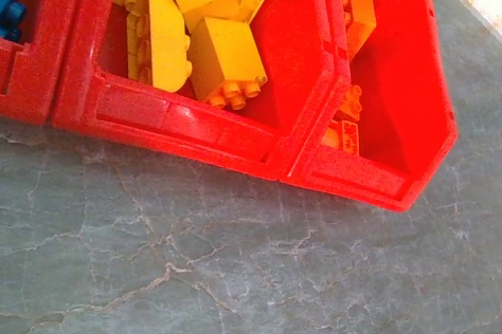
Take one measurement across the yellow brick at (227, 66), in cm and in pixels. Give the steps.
Physical size ≈ 4.8 cm
Endpoints: (227, 20), (227, 105)
Size in the image = 105 − 20 = 85 px
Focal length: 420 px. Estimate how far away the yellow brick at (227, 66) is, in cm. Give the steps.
Distance from the camera = focal length × physical size / size in the image = 420 × 4.8 / 85 = 23.7 cm
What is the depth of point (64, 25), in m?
0.153
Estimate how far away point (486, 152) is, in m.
0.512
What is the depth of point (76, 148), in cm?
20.3
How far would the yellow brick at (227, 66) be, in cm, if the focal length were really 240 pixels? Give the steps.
Distance from the camera = focal length × physical size / size in the image = 240 × 4.8 / 85 = 13.6 cm
